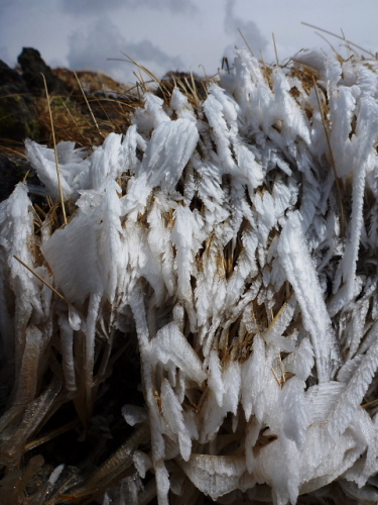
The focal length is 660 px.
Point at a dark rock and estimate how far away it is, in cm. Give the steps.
Position in the image: (36, 71)
Endpoints: (21, 53), (58, 94)
Size in the image = √((58 − 21)² + (94 − 53)²) = 55 px
Actual size ≈ 28.0 cm
Depth = focal length × actual size / size in the image = 660 × 28.0 / 55 = 336.0 cm
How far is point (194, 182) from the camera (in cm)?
179.4
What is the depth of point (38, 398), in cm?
170.6
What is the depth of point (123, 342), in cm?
179.5
